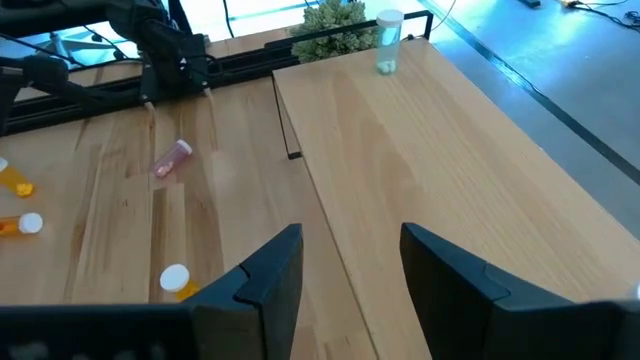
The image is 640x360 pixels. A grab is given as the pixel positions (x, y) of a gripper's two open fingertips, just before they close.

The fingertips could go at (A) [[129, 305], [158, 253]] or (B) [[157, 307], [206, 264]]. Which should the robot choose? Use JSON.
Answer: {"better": "B", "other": "misses"}

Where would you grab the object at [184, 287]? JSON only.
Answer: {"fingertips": [[165, 305], [201, 269]]}

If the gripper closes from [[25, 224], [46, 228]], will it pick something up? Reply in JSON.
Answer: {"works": true}

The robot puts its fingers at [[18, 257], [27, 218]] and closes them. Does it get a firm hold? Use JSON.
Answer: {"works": false, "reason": "slips"}

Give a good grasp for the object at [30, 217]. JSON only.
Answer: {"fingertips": [[32, 246], [39, 209]]}

